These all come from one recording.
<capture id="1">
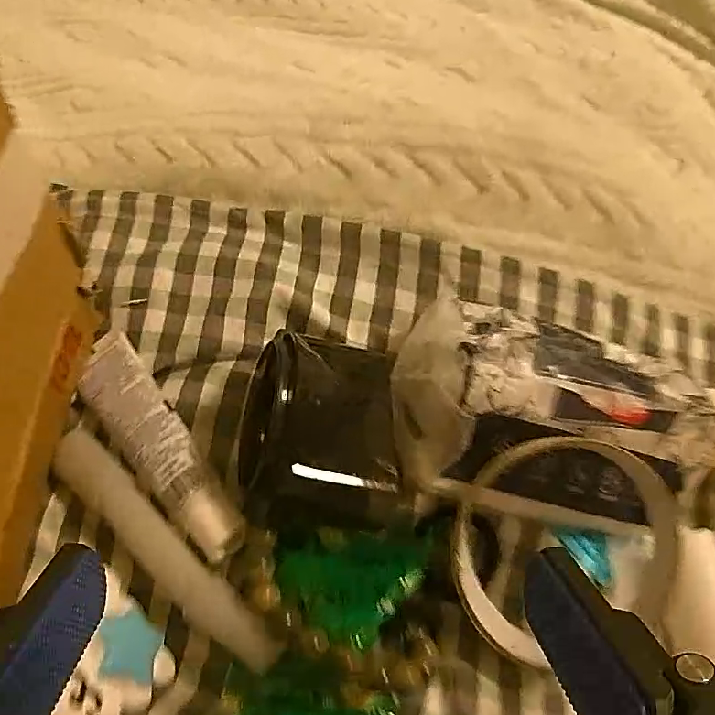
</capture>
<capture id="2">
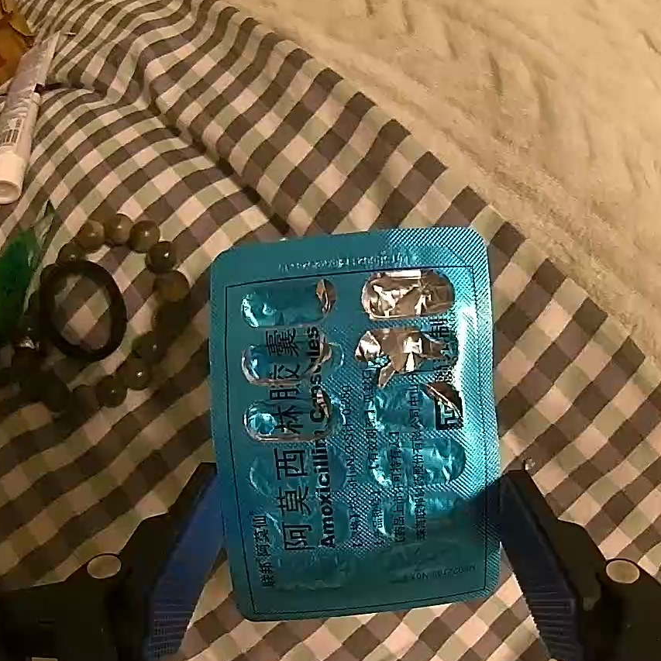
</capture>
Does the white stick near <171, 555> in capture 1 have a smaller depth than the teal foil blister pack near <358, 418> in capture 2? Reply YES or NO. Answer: NO
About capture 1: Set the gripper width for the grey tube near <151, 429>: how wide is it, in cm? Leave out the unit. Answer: 2.7
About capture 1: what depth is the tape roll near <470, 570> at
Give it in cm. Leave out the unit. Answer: 19.0
